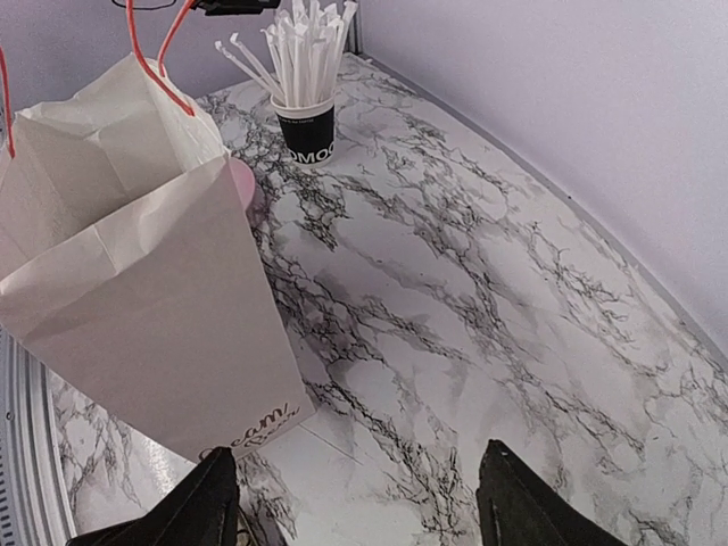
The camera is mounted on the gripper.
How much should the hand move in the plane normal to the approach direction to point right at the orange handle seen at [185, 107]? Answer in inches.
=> left: 3.2, up: 3.4
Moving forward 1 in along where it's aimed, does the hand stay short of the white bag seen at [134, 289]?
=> Yes.
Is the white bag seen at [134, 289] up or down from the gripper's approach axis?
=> up
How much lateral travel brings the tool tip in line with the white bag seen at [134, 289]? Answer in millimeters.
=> left: 86
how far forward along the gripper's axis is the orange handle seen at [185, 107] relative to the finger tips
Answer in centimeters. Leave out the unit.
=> 12.3
